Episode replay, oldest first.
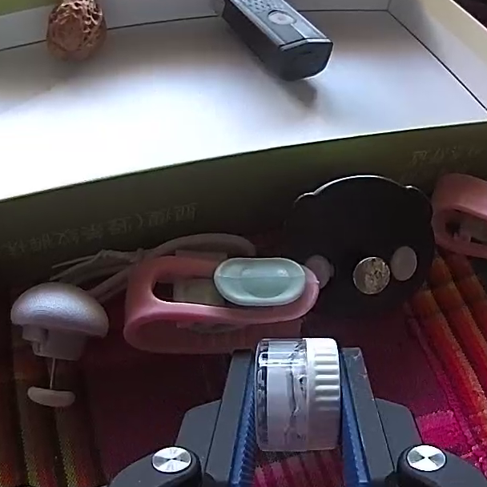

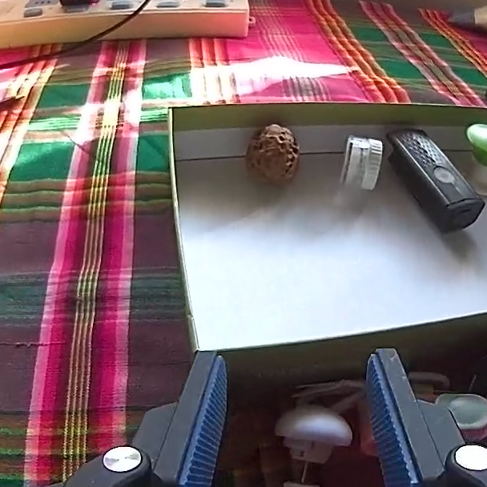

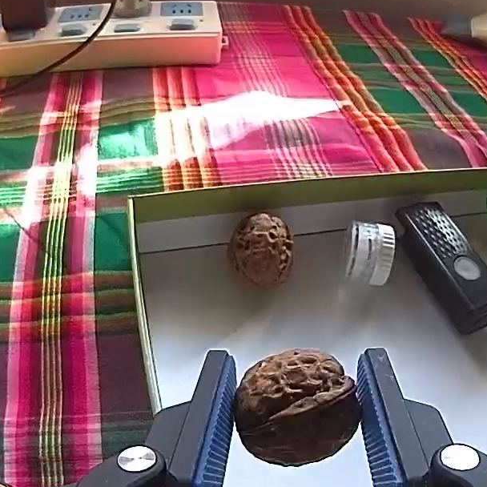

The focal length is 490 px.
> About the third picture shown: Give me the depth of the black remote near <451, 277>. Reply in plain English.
Roughly 20.5 cm from the viewpoint.
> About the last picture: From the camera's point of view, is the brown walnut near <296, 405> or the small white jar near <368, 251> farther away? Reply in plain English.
The small white jar is further.
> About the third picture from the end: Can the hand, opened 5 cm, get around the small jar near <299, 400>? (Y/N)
Y
